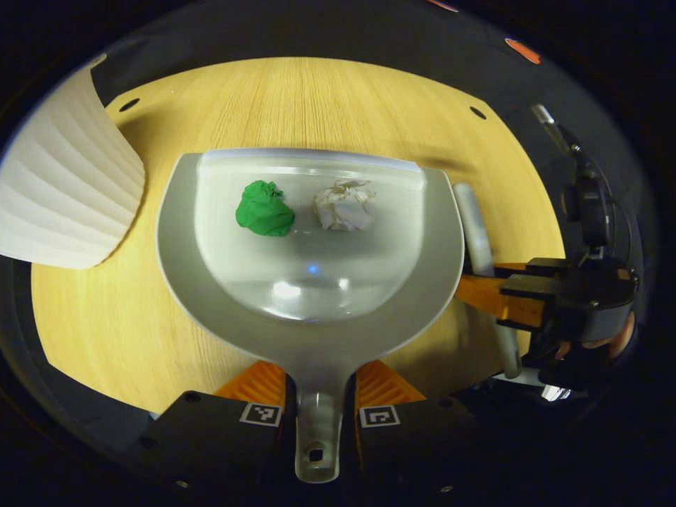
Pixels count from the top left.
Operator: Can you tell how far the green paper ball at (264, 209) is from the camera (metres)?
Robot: Roughly 0.153 metres from the viewpoint.
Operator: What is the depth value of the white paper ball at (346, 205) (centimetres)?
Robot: 16.9 centimetres from the camera.
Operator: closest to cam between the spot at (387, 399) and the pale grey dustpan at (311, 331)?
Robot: The spot at (387, 399), I think.
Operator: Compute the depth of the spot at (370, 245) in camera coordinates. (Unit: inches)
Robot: Estimated at 6.9 inches.
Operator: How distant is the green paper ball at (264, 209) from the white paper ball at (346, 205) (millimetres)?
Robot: roughly 61 millimetres
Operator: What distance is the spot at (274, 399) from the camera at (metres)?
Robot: Its depth is about 0.077 metres.
